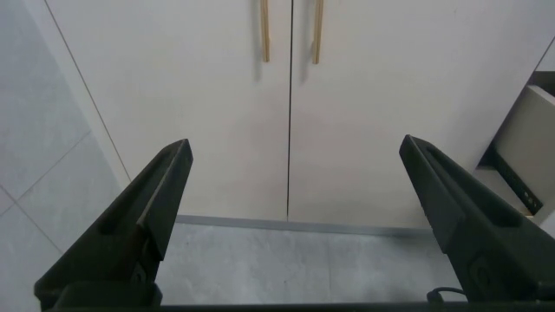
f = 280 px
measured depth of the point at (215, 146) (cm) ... 60
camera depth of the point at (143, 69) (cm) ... 50
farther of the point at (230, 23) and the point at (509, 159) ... point at (509, 159)
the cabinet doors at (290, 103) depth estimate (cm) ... 52
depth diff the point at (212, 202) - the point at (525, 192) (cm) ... 24
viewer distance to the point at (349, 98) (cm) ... 50
